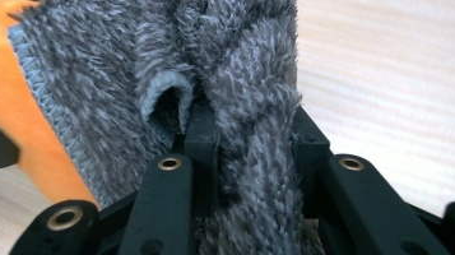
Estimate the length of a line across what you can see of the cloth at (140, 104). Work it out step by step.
Real size ≈ 8.3 cm
Opposite edges: (41, 107), (299, 100)
Size in the image = √((299 − 41)² + (107 − 100)²) = 258 px
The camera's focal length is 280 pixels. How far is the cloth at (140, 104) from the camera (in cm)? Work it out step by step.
Distance from the camera = focal length × real size ÷ size in the image = 280 × 8.3 ÷ 258 = 9.0 cm
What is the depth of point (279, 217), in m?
0.070
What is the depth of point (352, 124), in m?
0.205
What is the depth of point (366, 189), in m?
0.061
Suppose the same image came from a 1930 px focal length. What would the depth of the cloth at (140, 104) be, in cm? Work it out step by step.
Distance from the camera = focal length × real size ÷ size in the image = 1930 × 8.3 ÷ 258 = 62.1 cm
